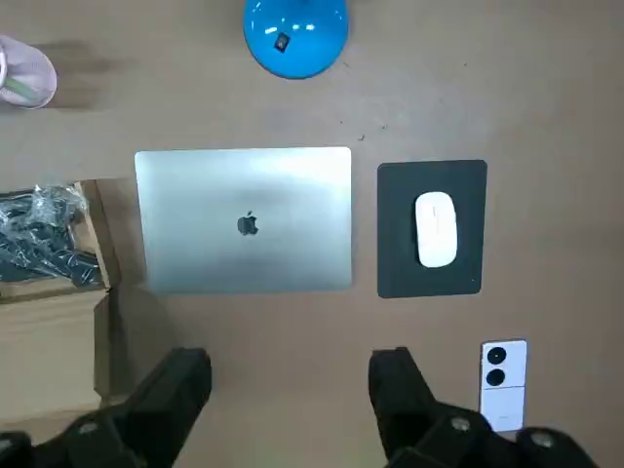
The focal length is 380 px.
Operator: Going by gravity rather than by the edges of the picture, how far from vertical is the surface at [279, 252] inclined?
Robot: About 90°
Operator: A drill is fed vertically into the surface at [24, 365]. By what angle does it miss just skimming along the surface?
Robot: About 70°
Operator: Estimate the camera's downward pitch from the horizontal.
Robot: About 79°
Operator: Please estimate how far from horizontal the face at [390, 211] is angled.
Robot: About 1°
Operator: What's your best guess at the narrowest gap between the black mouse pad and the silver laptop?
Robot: About 40 mm
